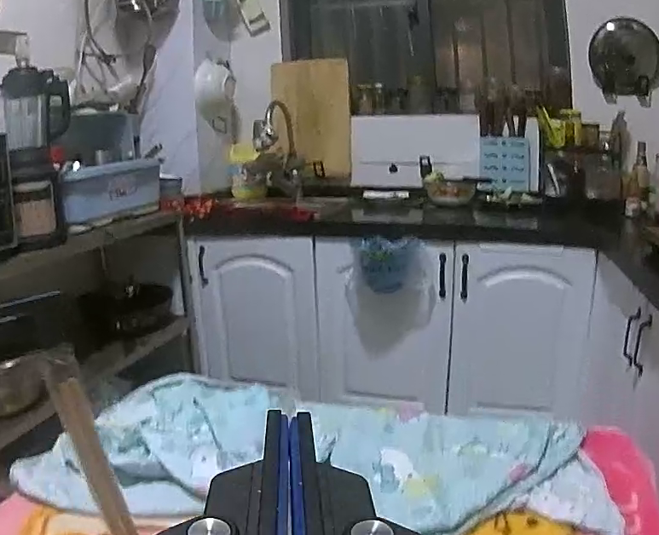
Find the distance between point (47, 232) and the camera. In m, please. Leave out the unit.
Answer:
1.10
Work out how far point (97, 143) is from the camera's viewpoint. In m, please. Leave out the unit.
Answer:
1.47
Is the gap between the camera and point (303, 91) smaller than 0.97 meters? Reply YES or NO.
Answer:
NO.
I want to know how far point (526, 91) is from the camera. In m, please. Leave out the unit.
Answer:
1.81
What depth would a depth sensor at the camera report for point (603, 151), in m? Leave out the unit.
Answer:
1.66
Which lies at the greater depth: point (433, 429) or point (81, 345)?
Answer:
point (81, 345)
